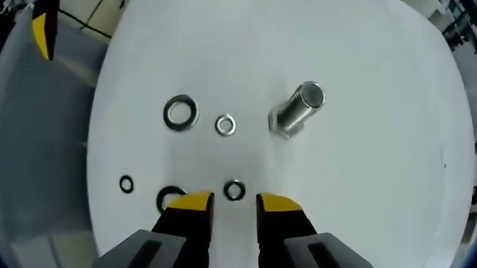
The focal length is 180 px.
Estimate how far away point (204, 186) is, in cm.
14.3
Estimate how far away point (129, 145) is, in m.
0.156
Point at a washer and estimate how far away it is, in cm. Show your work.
Position in the image: (225, 118)
Edge pixels: (225, 114), (225, 135)
Apparent size = 135 − 114 = 21 px
Real size ≈ 1.9 cm
Distance = focal length × real size / apparent size = 180 × 1.9 / 21 = 16.3 cm
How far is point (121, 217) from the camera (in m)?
0.136
